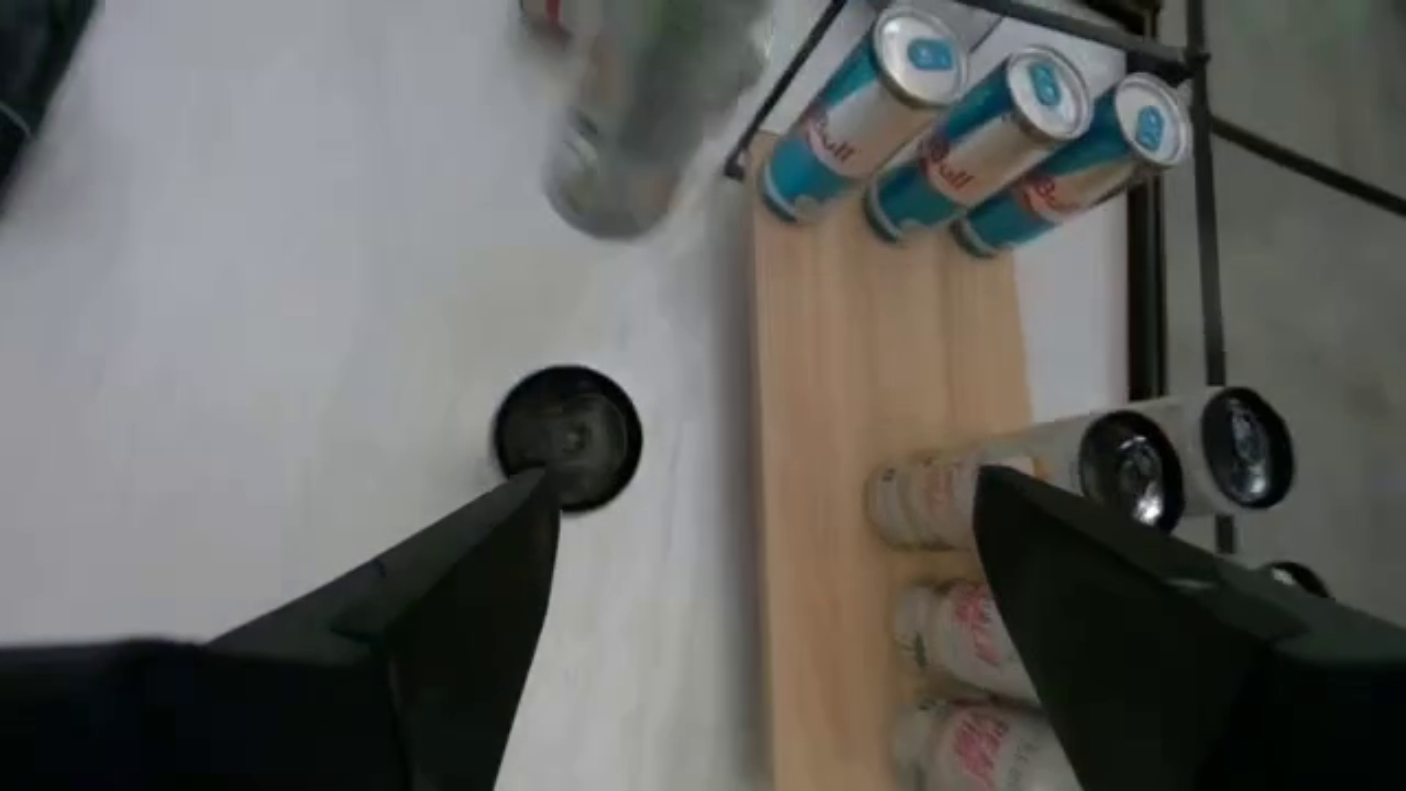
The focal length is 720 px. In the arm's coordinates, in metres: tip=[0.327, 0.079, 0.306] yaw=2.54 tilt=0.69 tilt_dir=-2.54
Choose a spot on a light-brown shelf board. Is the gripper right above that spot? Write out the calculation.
Light-brown shelf board: pixel (886, 321)
Spot straight below the gripper: (556, 577)
Offset right in the picture ≈ 0.192 m
Offset up in the picture ≈ 0.157 m
Picture right, in the arm's axes = (cos(yaw), sin(yaw)) = (cos(2.54), sin(2.54)) = (-0.824, 0.566)
Picture up, in the arm's axes = (-sin(yaw), cos(yaw)) = (-0.566, -0.824)
Move = offset right × picture right + offset up × picture up = 0.192 × (-0.824, 0.566) + 0.157 × (-0.566, -0.824) = (-0.247, -0.021) m
Goal = tip + move = (0.327, 0.079) + (-0.247, -0.021) = (0.080, 0.058) m
Length of the move = √((-0.247)² + (-0.021)²) = 0.248 m
Lined up (within 0.02 m)? 0.248 ≥ 0.02, so no
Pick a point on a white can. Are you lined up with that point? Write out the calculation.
White can: pixel (950, 627)
Spot straight below the gripper: (556, 577)
Offset right in the picture ≈ 0.191 m
Offset up in the picture ≈ -0.025 m
Picture right, in the arm's axes = (cos(yaw), sin(yaw)) = (cos(2.54), sin(2.54)) = (-0.824, 0.566)
Picture up, in the arm's axes = (-sin(yaw), cos(yaw)) = (-0.566, -0.824)
Move = offset right × picture right + offset up × picture up = 0.191 × (-0.824, 0.566) + (-0.025) × (-0.566, -0.824) = (-0.143, 0.129) m
Goal = tip + move = (0.327, 0.079) + (-0.143, 0.129) = (0.184, 0.208) m
Length of the move = √((-0.143)² + 0.129²) = 0.193 m
Lined up (within 0.02 m)? 0.193 ≥ 0.02, so no
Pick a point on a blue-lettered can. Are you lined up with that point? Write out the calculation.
Blue-lettered can: pixel (1134, 143)
Spot straight below the gripper: (556, 577)
Offset right in the picture ≈ 0.263 m
Offset up in the picture ≈ 0.212 m
Picture right, in the arm's axes = (cos(yaw), sin(yaw)) = (cos(2.54), sin(2.54)) = (-0.824, 0.566)
Picture up, in the arm's axes = (-sin(yaw), cos(yaw)) = (-0.566, -0.824)
Move = offset right × picture right + offset up × picture up = 0.263 × (-0.824, 0.566) + 0.212 × (-0.566, -0.824) = (-0.337, -0.026) m
Goal = tip + move = (0.327, 0.079) + (-0.337, -0.026) = (-0.010, 0.053) m
Length of the move = √((-0.337)² + (-0.026)²) = 0.338 m
Lined up (within 0.02 m)? 0.338 ≥ 0.02, so no
